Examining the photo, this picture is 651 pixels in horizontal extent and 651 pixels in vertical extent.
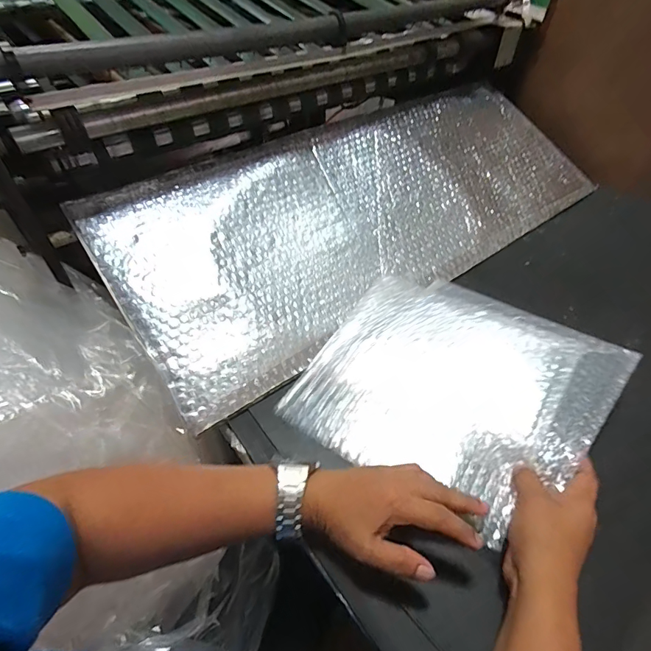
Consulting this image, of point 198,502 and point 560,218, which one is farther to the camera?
point 560,218

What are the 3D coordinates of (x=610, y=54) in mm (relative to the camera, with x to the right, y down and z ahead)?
(493, -468, 681)

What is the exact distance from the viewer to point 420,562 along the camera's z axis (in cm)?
32.4

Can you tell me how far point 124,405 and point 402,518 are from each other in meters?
0.282

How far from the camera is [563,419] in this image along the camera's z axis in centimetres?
39.8

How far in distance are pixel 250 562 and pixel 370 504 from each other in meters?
0.160

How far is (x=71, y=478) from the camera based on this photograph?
0.336 metres

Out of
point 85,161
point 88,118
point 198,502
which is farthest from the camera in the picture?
point 85,161

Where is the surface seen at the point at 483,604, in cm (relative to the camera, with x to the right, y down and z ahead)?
(12.8, 22.4, 34.1)

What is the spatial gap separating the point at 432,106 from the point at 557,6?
0.278 meters

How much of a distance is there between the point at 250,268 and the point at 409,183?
308mm

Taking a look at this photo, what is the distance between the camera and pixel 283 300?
1.711ft

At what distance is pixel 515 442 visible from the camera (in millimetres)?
397

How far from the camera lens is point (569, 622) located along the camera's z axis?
0.280m

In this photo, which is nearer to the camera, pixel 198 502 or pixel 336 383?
pixel 198 502

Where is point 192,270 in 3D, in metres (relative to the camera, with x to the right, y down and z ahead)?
(-0.157, -0.066, 0.501)

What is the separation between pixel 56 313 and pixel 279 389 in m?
0.258

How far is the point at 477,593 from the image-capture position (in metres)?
0.346

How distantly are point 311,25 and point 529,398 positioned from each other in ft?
1.814

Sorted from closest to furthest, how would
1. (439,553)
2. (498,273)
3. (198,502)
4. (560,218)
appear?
(198,502) → (439,553) → (498,273) → (560,218)

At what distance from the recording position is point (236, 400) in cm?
46.0

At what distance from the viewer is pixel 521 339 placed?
45.6cm

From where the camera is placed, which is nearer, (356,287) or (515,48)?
(356,287)
